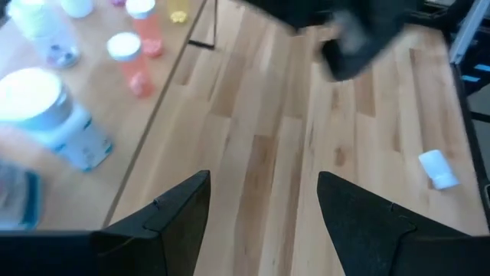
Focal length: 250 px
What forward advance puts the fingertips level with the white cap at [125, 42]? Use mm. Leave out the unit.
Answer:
129
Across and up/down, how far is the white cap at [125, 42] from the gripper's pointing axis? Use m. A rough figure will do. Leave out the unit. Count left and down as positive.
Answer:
[+0.11, -0.06]
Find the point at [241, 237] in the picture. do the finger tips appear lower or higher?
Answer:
higher
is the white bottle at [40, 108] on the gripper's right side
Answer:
no
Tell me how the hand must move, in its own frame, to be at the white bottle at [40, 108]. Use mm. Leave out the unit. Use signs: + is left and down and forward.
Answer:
[+140, -22, +54]
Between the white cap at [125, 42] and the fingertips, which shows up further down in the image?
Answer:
the fingertips
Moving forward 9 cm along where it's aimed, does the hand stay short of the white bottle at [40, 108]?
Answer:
no
